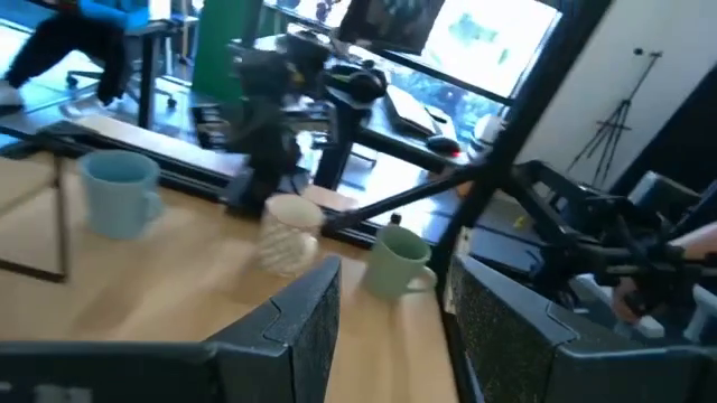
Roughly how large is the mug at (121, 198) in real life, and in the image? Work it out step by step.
True size ≈ 12.7 cm
Endpoints: (117, 150), (126, 239)
Size in pixels = √((126 − 117)² + (239 − 150)²) = 89 px
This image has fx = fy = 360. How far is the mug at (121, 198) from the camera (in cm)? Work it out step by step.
Distance from the camera = focal length × true size / size in pixels = 360 × 12.7 / 89 = 51.4 cm
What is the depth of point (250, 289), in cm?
51.8
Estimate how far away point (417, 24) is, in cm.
118.0
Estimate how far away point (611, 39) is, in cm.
298.6
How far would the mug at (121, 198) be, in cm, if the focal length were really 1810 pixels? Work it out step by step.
Distance from the camera = focal length × true size / size in pixels = 1810 × 12.7 / 89 = 258.3 cm
